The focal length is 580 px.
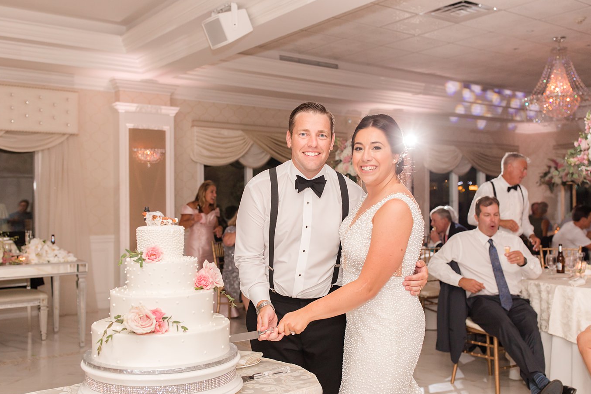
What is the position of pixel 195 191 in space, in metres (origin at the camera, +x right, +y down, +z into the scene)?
(-1.56, -0.08, 9.13)

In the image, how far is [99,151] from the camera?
827cm

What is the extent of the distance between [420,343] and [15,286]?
7026 millimetres

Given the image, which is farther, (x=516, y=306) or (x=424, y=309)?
(x=424, y=309)

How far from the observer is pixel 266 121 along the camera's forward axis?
987 centimetres

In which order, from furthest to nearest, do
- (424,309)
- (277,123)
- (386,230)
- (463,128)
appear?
1. (463,128)
2. (277,123)
3. (424,309)
4. (386,230)

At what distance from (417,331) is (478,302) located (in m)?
2.81

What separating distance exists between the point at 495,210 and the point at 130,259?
3586 mm

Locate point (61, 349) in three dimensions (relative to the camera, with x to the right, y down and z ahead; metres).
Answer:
(-2.41, 1.58, 6.03)

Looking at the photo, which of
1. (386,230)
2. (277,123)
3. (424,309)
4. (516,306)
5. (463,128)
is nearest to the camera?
(386,230)

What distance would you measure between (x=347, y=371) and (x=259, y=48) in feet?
20.8

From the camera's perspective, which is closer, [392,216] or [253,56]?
[392,216]

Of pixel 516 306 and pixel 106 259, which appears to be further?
pixel 106 259

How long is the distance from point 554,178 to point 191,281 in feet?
27.9

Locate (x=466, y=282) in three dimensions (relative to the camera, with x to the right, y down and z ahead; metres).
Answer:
(1.42, 0.71, 4.85)

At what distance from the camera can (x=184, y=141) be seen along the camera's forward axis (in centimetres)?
901

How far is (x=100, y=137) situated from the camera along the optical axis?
8275mm

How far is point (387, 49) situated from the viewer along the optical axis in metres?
8.24

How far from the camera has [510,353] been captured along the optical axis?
448 cm

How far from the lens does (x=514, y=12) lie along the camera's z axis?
655 centimetres

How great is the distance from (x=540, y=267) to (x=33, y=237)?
646 cm

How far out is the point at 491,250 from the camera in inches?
192

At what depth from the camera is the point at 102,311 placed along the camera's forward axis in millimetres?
8234
